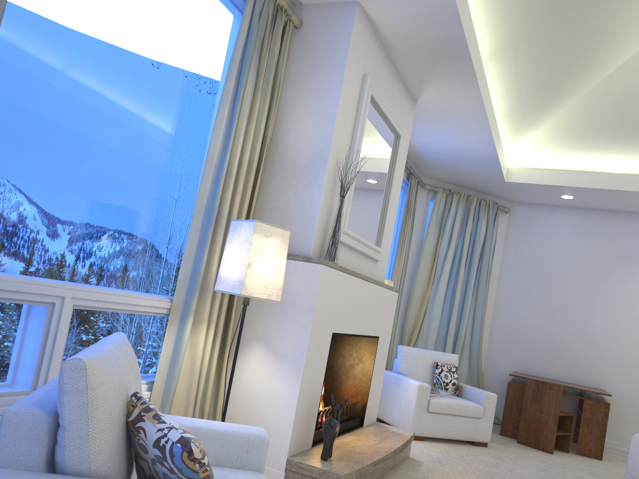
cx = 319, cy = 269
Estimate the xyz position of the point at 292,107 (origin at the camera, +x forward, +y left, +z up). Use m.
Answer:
(2.94, 0.14, 0.86)

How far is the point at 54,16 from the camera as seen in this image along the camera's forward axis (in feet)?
5.95

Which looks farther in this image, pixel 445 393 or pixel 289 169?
pixel 445 393

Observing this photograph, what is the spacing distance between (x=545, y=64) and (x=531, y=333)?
3.05 m

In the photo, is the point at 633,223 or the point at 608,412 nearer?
the point at 608,412

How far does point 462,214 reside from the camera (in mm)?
6017

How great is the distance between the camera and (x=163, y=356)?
242cm

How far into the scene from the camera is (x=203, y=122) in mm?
2596

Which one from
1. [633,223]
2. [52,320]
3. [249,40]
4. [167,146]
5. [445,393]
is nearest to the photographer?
[52,320]

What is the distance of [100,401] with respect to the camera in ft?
3.87

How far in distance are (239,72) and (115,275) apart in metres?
1.11

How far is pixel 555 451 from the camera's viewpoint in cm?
507

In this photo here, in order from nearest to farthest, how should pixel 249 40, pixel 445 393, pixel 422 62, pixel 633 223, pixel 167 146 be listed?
1. pixel 167 146
2. pixel 249 40
3. pixel 422 62
4. pixel 445 393
5. pixel 633 223

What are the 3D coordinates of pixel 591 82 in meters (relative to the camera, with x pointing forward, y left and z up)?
(4.69, -2.31, 1.58)

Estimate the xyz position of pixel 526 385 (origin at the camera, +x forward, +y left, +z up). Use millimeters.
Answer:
(5164, -1933, -1090)

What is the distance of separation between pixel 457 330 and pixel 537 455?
1.65m

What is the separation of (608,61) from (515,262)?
95.9 inches

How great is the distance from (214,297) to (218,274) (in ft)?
0.73

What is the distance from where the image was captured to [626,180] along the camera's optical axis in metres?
5.19

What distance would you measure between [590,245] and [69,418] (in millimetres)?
5981

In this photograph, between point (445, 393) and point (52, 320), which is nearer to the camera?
point (52, 320)

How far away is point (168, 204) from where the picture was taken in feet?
8.03

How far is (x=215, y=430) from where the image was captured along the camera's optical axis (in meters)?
1.78
